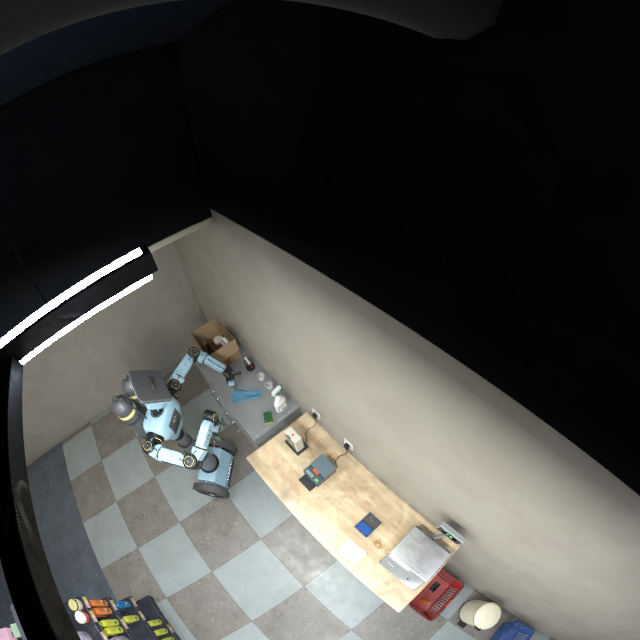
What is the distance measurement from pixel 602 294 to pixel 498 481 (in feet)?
2.625

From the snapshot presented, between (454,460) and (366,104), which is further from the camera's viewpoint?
(454,460)

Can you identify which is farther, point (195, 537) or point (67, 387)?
point (67, 387)

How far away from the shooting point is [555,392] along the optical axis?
51.5 centimetres

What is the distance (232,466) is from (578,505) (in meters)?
2.739

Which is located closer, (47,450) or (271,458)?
(271,458)

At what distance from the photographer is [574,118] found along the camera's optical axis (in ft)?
0.829

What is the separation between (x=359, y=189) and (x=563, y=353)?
61.1 cm

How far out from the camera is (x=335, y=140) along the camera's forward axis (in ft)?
2.150

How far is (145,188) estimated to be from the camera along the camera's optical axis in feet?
4.102

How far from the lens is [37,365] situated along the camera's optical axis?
2181 millimetres

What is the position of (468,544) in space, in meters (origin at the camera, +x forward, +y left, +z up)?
(1.265, -0.892, -1.348)

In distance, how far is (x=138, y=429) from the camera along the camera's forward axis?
62.09 inches

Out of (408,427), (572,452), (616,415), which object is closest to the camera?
(616,415)

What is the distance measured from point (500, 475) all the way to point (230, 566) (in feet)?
8.188

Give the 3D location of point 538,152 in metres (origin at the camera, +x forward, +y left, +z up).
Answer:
(0.335, -0.354, 0.272)

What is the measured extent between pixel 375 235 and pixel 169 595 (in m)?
3.315

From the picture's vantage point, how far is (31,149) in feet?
2.326

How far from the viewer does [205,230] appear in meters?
1.863

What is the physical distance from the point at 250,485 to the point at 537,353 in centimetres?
280.1

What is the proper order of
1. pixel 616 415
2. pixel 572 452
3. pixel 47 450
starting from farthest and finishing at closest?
pixel 47 450 > pixel 572 452 > pixel 616 415

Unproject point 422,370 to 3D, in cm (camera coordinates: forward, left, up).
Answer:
(88.8, -32.3, -15.9)

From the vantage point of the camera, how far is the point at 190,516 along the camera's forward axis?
2.280 metres
